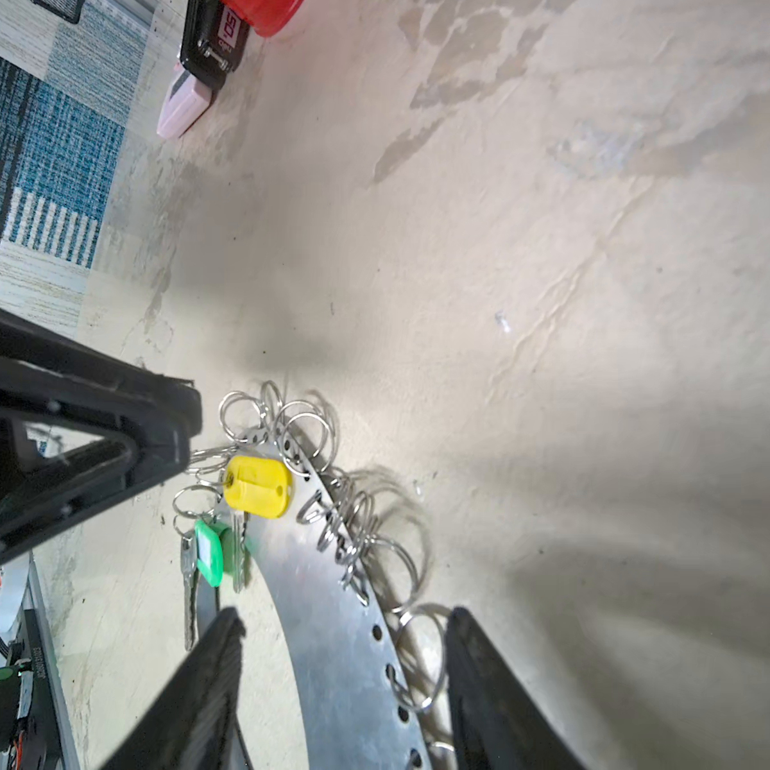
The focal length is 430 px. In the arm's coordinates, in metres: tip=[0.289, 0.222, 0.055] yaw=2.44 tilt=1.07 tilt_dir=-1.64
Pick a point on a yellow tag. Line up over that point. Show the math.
Yellow tag: pixel (256, 485)
Where the gripper would land: (448, 606)
Gap right in the image ~ -0.088 m
Gap up in the image ~ 0.037 m
Image right, in the arm's axes = (cos(yaw), sin(yaw)) = (cos(2.44), sin(2.44)) = (-0.764, 0.645)
Image up, in the arm's axes = (-sin(yaw), cos(yaw)) = (-0.645, -0.764)
Move = gap right * image right + gap up * image up = -0.088 * (-0.764, 0.645) + 0.037 * (-0.645, -0.764) = (0.043, -0.085) m
Goal = tip + move = (0.289, 0.222) + (0.043, -0.085) = (0.332, 0.137) m
Distance to move = sqrt(0.043**2 + (-0.085)**2) = 0.095 m
Lined up already (within 0.02 m)? 0.095 >= 0.02, so no
